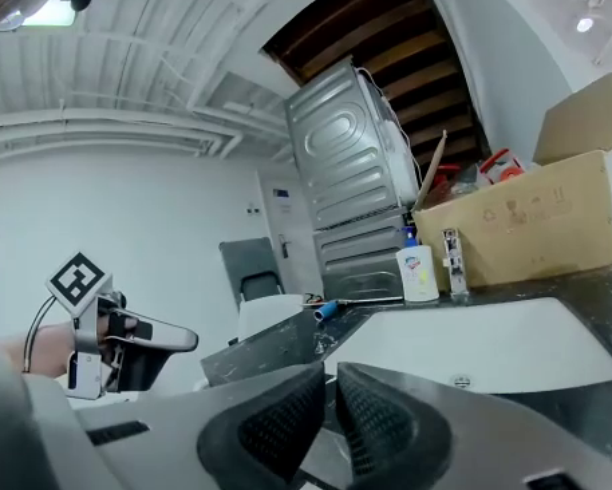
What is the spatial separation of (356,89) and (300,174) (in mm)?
546

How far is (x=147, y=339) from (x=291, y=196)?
3.234 m

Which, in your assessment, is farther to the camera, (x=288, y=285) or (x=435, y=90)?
(x=288, y=285)

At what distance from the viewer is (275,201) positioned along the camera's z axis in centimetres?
303.2

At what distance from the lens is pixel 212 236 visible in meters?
2.239

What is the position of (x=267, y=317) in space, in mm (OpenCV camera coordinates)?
(-204, 372, 998)

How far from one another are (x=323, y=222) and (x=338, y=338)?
74.7 centimetres

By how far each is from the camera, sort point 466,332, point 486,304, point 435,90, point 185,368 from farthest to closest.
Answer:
1. point 185,368
2. point 435,90
3. point 486,304
4. point 466,332

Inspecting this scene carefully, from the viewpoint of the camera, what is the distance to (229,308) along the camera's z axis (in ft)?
7.162

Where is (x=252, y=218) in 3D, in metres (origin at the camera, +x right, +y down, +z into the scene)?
(-0.715, -0.350, 2.684)

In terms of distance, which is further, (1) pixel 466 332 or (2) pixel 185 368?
(2) pixel 185 368

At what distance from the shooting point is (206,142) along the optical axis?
2.262 meters

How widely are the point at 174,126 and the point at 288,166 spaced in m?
1.906

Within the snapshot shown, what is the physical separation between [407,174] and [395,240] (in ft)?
1.011

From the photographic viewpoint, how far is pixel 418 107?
1.609 meters

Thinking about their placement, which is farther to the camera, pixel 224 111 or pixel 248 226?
pixel 248 226

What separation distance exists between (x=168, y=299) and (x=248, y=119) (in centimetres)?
205.8

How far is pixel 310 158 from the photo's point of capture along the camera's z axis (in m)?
1.091

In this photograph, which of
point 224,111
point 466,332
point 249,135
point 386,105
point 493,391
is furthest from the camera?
point 249,135

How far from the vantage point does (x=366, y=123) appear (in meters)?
0.868

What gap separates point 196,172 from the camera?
2268 mm

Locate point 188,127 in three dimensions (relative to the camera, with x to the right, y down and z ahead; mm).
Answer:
(-1294, -1275, 1929)

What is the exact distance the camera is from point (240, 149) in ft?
8.881
